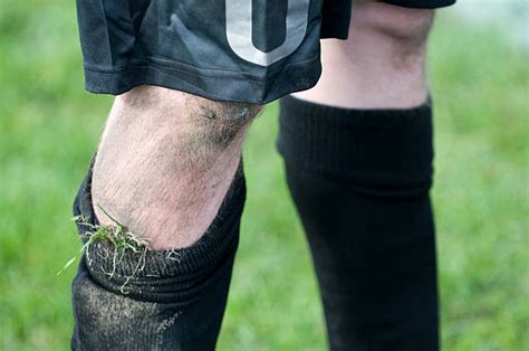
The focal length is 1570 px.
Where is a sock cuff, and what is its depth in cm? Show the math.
Location: (163, 264)
Opposite edges: (83, 264), (237, 239)
Span in the image = √((237 - 83)² + (264 - 239)²) = 156 px
Physical span ≈ 12.6 cm
Depth = focal length × physical span / span in the image = 1570 × 12.6 / 156 = 126.8 cm
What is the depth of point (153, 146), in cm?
122.0
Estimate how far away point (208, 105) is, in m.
1.197
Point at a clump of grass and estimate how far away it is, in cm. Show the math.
Location: (115, 243)
Opposite edges: (82, 236), (145, 254)
Span in the image = √((145 - 82)² + (254 - 236)²) = 66 px
Physical span ≈ 5.3 cm
Depth = focal length × physical span / span in the image = 1570 × 5.3 / 66 = 126.1 cm
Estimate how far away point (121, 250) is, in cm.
124.6
